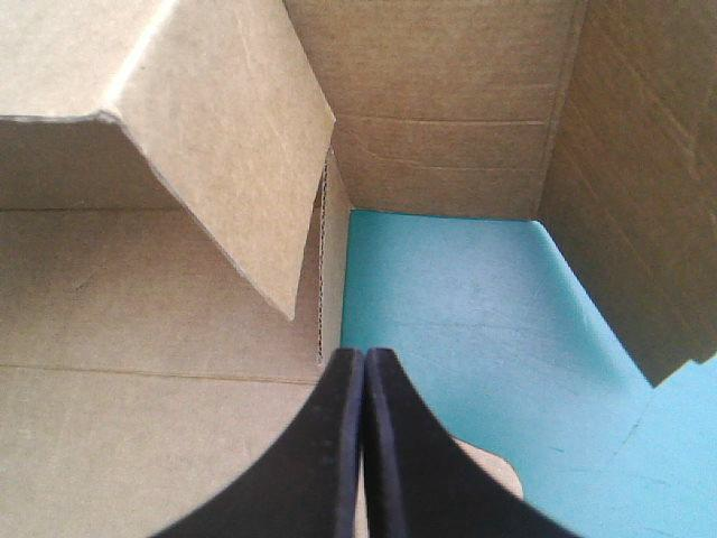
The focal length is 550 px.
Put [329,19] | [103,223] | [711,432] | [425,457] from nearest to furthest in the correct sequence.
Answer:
[425,457] < [329,19] < [711,432] < [103,223]

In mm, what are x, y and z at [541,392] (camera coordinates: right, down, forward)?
(91, 74, 274)

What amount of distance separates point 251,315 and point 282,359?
3.2 centimetres

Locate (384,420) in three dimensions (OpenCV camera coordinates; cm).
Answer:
(0.4, 2.8, 8.8)

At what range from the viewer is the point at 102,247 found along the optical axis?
1.128 feet

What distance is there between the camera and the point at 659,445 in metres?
0.262

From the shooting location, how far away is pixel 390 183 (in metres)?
0.291

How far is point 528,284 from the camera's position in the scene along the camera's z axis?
0.291 m

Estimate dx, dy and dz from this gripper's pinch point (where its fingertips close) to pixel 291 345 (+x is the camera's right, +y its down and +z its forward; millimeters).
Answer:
(-36, 23, 173)

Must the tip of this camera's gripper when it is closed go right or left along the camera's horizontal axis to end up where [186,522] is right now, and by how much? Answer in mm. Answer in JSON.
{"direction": "left", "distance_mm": 20}

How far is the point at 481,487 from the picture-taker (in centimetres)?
7.1

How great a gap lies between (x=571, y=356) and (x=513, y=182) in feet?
0.301

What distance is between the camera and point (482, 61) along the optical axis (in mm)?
201

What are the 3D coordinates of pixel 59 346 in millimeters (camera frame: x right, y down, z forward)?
(-174, 61, 328)

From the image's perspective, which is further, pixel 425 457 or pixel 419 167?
pixel 419 167

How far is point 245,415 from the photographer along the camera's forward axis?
0.941ft

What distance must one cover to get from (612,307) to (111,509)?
0.268 m

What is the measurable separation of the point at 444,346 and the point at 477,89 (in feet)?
0.437

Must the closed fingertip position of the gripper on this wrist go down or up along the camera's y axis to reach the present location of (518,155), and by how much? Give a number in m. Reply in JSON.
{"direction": "up", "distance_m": 0.072}

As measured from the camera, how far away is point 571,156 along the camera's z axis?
230 mm

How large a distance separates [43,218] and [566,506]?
1.126ft

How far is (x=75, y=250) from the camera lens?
34.7 centimetres

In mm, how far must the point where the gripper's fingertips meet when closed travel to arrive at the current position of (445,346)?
170

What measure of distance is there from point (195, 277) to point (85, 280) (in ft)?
0.235

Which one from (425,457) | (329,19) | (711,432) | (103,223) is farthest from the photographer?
(103,223)
